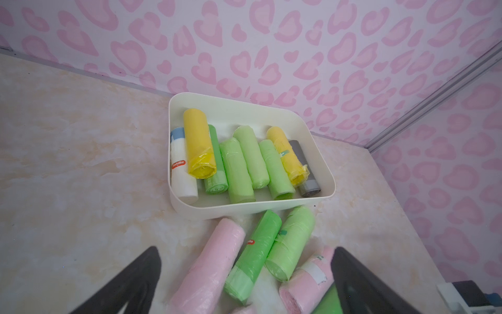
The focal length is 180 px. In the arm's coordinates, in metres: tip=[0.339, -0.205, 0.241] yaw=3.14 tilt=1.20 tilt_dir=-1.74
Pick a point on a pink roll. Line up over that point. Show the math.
Pink roll: pixel (206, 269)
Spot straight below the gripper: (191, 289)
Error right in the picture ~ 0.017 m
Error up in the picture ~ 0.023 m
Picture right, in the arm's axes = (cos(yaw), sin(yaw)) = (cos(3.14), sin(3.14)) = (-1.000, 0.002)
Picture up, in the arm's axes = (-sin(yaw), cos(yaw)) = (-0.002, -1.000)
Move = error right * picture right + error up * picture up = 0.017 * (-1.000, 0.002) + 0.023 * (-0.002, -1.000) = (-0.017, -0.023) m
Target = tip + move = (0.339, -0.205) + (-0.017, -0.023) = (0.322, -0.228) m
Distance to move = sqrt((-0.017)**2 + (-0.023)**2) = 0.029 m
Lined up already (within 0.02 m)? 0.029 >= 0.02, so no
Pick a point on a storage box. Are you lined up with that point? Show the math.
Storage box: pixel (245, 210)
Spot straight below the gripper: (191, 289)
Error right in the picture ~ 0.075 m
Error up in the picture ~ 0.111 m
Picture right, in the arm's axes = (cos(yaw), sin(yaw)) = (cos(3.14), sin(3.14)) = (-1.000, 0.002)
Picture up, in the arm's axes = (-sin(yaw), cos(yaw)) = (-0.002, -1.000)
Move = error right * picture right + error up * picture up = 0.075 * (-1.000, 0.002) + 0.111 * (-0.002, -1.000) = (-0.075, -0.111) m
Target = tip + move = (0.339, -0.205) + (-0.075, -0.111) = (0.264, -0.316) m
Distance to move = sqrt((-0.075)**2 + (-0.111)**2) = 0.134 m
Lined up (within 0.02 m)? 0.134 >= 0.02, so no
